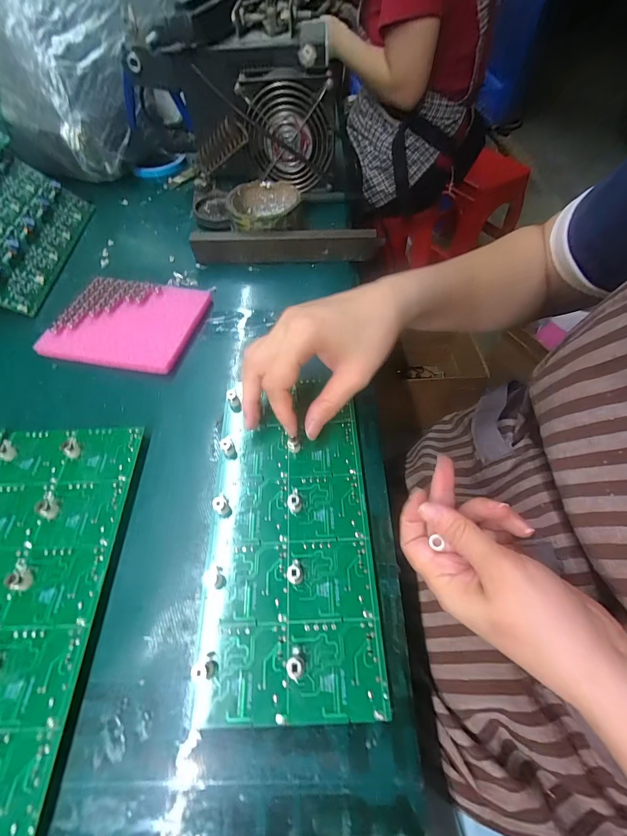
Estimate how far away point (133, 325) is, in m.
0.337
